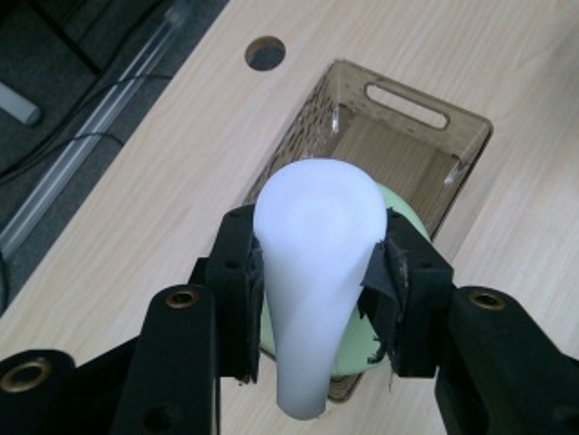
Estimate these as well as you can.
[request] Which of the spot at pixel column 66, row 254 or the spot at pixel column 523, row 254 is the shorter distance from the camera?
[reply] The spot at pixel column 523, row 254
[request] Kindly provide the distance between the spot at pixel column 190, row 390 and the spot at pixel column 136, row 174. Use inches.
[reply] 17.3in
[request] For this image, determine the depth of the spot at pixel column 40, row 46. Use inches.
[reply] 52.7in
